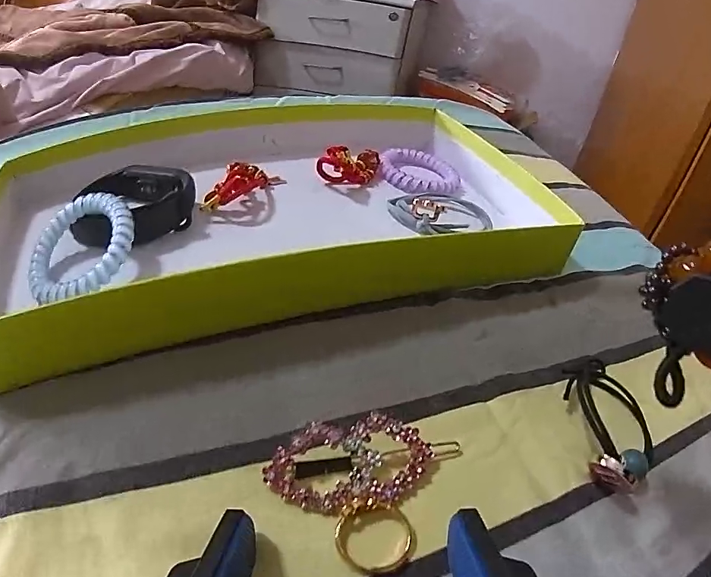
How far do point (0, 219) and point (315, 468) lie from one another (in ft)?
0.670

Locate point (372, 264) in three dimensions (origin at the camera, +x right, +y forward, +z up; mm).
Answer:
(6, 171, 9)

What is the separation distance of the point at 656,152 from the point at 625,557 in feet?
3.258

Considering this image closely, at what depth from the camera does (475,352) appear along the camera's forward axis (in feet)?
0.582

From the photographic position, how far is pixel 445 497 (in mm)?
128

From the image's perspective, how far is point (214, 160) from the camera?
267mm

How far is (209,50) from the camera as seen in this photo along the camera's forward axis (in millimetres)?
932

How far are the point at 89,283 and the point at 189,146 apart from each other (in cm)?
12.7

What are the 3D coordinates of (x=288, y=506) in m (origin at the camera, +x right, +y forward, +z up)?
(-0.019, 0.119, -0.061)

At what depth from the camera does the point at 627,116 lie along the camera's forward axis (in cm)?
106.4

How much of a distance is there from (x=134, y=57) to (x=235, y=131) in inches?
29.92

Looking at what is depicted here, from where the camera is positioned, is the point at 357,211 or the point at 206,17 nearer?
the point at 357,211

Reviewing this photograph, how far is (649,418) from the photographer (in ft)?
0.547

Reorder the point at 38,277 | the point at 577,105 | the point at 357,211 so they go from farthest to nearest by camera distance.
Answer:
the point at 577,105 > the point at 357,211 > the point at 38,277

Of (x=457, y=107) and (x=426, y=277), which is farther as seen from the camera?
(x=457, y=107)

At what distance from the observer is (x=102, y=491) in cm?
11.1

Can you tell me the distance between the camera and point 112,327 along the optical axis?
13.8 cm

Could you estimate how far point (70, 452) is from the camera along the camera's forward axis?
0.389 ft

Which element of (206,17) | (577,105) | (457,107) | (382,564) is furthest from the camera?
(577,105)

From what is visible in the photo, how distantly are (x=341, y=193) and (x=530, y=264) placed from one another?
0.106m

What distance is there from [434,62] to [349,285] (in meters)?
1.478

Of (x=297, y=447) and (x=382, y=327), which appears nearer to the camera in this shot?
(x=297, y=447)

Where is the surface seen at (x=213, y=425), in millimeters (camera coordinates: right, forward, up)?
(-44, 136, -41)
